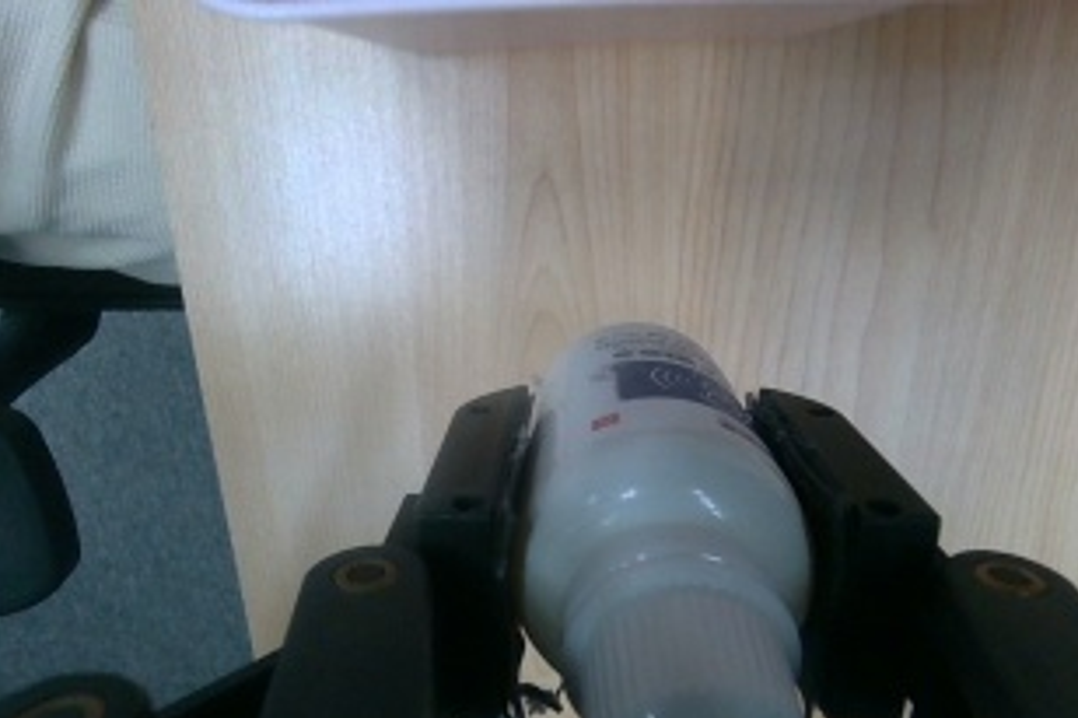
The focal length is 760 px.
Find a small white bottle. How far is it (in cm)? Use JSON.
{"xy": [663, 562], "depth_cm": 6.9}
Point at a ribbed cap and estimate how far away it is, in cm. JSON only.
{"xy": [684, 660], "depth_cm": 6.1}
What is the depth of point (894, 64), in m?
0.23
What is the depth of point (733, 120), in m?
0.24
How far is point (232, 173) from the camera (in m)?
0.25
